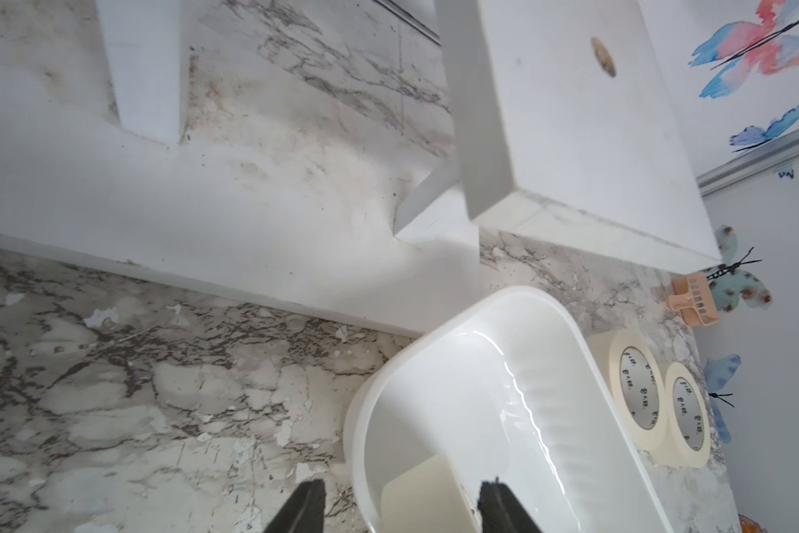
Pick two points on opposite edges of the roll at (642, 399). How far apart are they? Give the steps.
Physical size: about 12.4 cm
Edge pixels: (612, 331), (662, 442)
Size in pixels = sqrt((662 - 612)^2 + (442 - 331)^2) = 122 px
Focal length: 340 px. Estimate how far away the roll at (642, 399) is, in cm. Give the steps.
Distance = focal length * physical size / size in pixels = 340 * 12.4 / 122 = 34.6 cm
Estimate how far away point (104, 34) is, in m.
0.13
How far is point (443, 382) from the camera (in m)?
0.24
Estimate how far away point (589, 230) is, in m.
0.10
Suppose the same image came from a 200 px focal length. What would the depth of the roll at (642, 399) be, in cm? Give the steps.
Distance = focal length * physical size / size in pixels = 200 * 12.4 / 122 = 20.3 cm
